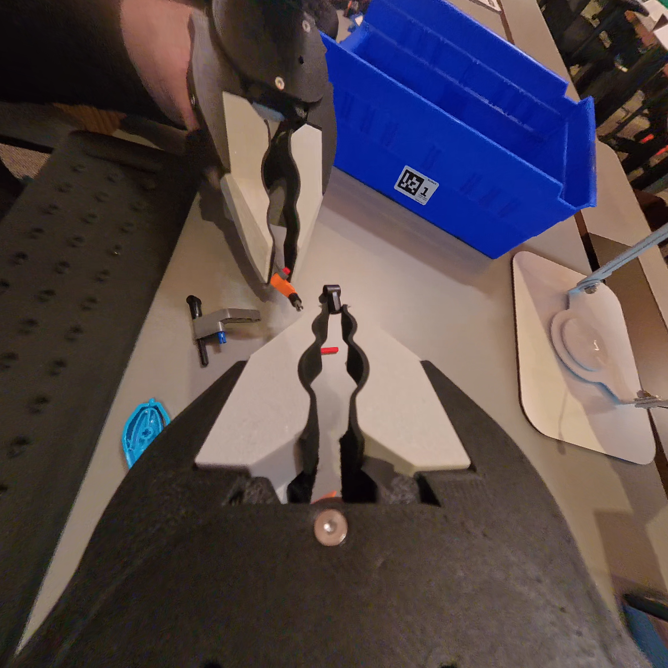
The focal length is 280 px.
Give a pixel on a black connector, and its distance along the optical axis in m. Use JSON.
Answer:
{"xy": [332, 297], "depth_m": 0.146}

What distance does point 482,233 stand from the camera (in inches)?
12.36

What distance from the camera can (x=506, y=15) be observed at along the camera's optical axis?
0.728 metres

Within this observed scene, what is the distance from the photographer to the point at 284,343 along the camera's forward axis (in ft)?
0.337

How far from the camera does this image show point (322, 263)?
269 millimetres

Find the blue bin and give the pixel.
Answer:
[470, 119]

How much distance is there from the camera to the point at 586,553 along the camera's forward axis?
0.236 meters

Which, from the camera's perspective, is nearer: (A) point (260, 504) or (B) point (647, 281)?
(A) point (260, 504)

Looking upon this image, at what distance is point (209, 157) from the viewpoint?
0.173 meters

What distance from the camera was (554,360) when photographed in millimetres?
302

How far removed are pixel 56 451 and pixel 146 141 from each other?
0.270m

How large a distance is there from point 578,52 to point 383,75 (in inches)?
101.11

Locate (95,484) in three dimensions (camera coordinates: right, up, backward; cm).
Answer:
(-14.2, -8.9, -16.6)

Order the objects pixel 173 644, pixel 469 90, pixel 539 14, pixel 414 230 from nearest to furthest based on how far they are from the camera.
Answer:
pixel 173 644, pixel 414 230, pixel 469 90, pixel 539 14

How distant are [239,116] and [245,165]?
0.025 metres

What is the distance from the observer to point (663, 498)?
0.280 metres

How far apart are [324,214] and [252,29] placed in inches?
5.94

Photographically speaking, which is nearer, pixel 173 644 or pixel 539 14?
pixel 173 644

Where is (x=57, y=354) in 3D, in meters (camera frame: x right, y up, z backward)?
(-0.165, -0.012, -0.168)
